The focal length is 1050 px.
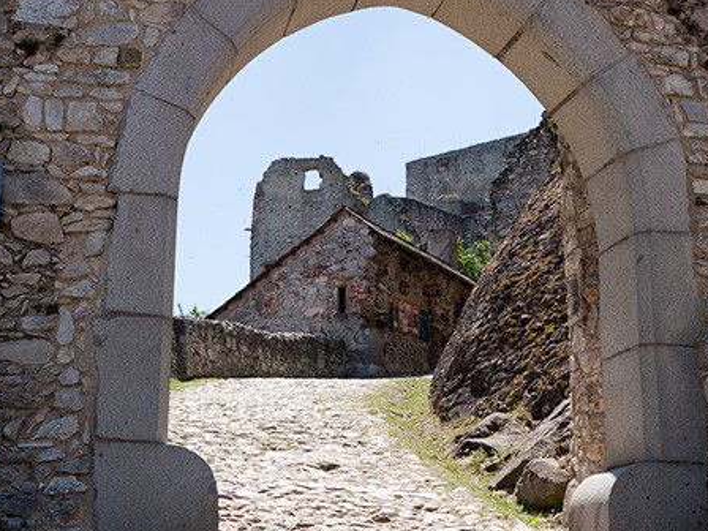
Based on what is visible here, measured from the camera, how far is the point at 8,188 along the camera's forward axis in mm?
4983

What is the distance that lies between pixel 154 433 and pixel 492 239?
19.3 m

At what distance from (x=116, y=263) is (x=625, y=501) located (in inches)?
108

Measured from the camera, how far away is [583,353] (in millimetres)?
6536

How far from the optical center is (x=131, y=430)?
15.8 feet

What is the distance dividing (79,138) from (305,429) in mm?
5463

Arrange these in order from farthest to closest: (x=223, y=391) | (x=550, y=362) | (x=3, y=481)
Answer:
(x=223, y=391) > (x=550, y=362) > (x=3, y=481)

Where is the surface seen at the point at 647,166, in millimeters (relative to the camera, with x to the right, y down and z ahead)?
(1604, -540, 5710)

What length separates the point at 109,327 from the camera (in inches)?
192

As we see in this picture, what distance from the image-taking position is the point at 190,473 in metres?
4.82

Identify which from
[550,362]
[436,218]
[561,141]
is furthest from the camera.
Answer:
[436,218]

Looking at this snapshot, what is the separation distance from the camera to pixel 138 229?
5.01 meters

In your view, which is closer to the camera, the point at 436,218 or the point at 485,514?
the point at 485,514

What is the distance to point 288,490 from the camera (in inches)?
294

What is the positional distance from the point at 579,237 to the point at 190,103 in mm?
2718

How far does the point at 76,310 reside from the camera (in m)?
4.91

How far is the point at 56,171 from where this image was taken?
504cm

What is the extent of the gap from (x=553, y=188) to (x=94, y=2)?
6141mm

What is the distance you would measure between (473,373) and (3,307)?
580 cm

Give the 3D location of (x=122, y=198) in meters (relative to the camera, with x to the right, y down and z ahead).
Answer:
(-1.12, -0.32, 5.03)

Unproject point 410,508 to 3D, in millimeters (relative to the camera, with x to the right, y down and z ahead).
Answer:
(382, 1651, 7137)

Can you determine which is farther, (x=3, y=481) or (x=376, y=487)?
(x=376, y=487)

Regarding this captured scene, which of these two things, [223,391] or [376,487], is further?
[223,391]
